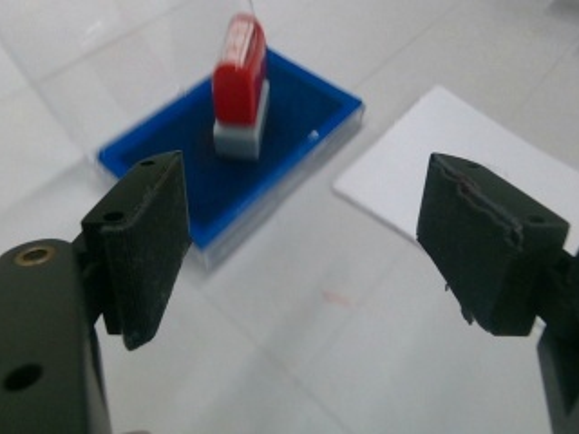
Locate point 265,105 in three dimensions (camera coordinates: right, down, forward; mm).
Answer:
(-14, -62, 220)

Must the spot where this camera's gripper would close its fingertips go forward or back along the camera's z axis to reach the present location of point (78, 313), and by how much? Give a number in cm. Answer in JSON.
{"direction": "back", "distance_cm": 4.7}

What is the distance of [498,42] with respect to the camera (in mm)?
306

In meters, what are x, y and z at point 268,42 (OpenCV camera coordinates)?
(-0.015, -0.129, 0.288)

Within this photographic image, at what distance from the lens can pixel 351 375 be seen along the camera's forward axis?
16.9 centimetres

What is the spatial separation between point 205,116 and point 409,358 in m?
0.165

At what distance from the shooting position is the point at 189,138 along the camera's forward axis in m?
0.216

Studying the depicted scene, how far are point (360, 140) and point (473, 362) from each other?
13.6cm

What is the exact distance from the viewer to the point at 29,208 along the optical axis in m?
0.202

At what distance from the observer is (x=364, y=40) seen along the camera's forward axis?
0.969ft

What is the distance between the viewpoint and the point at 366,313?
18.4cm

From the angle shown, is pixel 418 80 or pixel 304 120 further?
pixel 418 80

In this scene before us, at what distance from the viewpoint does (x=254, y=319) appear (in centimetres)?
17.9

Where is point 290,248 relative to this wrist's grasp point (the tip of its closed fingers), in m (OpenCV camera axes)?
(-0.001, 0.021, 0.092)

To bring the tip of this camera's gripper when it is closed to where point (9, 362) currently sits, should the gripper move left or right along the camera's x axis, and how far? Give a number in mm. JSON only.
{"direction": "left", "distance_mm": 40}

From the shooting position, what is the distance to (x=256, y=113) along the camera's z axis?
20.2 cm

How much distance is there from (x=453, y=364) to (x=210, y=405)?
0.106 metres

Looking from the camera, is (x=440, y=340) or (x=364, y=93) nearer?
(x=440, y=340)

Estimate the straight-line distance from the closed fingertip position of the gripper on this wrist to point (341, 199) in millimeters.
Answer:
113

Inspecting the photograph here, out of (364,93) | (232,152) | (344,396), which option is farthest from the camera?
(364,93)

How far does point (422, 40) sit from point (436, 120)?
9.1 cm

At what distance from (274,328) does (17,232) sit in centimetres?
13.9

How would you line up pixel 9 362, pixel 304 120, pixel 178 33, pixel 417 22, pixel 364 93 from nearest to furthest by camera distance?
1. pixel 9 362
2. pixel 304 120
3. pixel 364 93
4. pixel 178 33
5. pixel 417 22

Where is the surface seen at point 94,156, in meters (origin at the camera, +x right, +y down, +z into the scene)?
(-0.103, -0.032, 0.204)

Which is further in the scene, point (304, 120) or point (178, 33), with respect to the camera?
point (178, 33)

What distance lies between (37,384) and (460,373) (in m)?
0.170

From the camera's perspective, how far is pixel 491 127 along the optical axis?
0.822 feet
